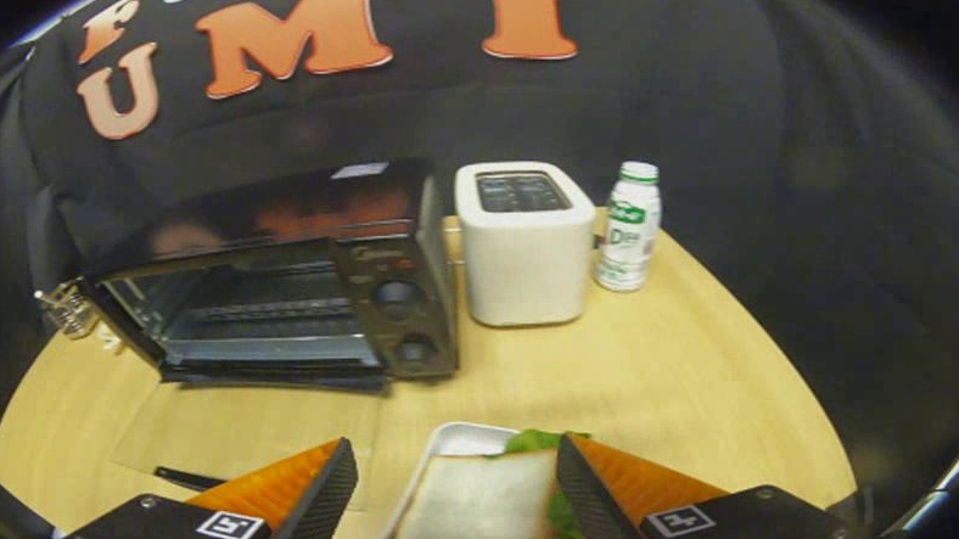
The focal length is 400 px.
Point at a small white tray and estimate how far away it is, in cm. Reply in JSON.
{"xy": [460, 438], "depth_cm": 30.8}
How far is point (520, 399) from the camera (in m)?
0.345
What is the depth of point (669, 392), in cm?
33.2
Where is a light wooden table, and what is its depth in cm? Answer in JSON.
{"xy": [665, 389], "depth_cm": 33.5}
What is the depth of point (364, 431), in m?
0.335
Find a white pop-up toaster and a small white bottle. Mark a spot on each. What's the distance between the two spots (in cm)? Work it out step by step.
White pop-up toaster: pixel (525, 245), depth ≈ 33.6 cm
Small white bottle: pixel (629, 225), depth ≈ 39.2 cm
Difference across the image ≈ 13.4 cm
Depth difference = 39.2 - 33.6 = 5.6 cm
Straight-line distance = sqrt(difference across the image^2 + depth difference^2) = sqrt(13.4^2 + 5.6^2) = 14.5 cm
